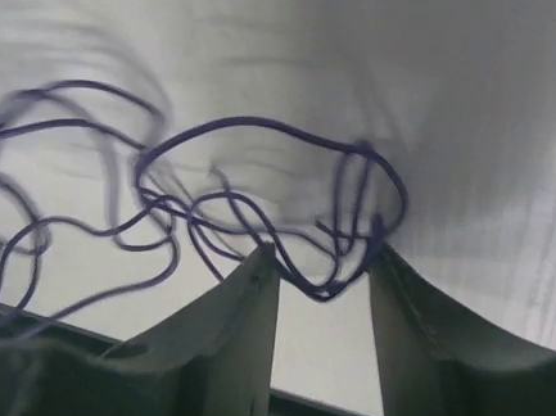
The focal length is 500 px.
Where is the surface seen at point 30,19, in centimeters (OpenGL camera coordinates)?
(-6.6, 5.0, -13.8)

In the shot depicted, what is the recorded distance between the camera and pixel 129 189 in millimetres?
184

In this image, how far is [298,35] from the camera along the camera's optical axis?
105 mm

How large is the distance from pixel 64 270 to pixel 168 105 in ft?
0.549

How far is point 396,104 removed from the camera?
0.353 feet

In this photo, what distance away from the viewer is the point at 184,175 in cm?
16.2

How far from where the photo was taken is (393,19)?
0.306 feet

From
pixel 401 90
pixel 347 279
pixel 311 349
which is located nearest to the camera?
pixel 401 90

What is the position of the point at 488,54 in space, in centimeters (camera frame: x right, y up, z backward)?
(4.0, 2.9, -9.0)

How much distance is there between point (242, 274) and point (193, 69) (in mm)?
52

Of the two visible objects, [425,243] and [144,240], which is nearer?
[425,243]

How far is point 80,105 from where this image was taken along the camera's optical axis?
15.8 centimetres

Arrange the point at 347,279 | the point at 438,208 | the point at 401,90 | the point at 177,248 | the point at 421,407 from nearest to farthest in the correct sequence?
1. the point at 421,407
2. the point at 401,90
3. the point at 438,208
4. the point at 347,279
5. the point at 177,248

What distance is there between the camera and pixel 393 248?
0.145 metres

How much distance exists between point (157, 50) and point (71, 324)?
0.878 feet

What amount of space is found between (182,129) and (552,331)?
0.124 metres

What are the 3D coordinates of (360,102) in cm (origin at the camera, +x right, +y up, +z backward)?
(1.9, 2.4, -11.1)

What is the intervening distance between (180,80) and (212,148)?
2.3cm

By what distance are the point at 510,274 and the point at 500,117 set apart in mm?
53

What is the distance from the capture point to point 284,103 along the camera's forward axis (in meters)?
0.122

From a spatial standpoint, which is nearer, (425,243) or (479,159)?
(479,159)

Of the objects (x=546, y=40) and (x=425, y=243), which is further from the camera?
(x=425, y=243)

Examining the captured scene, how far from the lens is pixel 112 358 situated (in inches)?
2.73
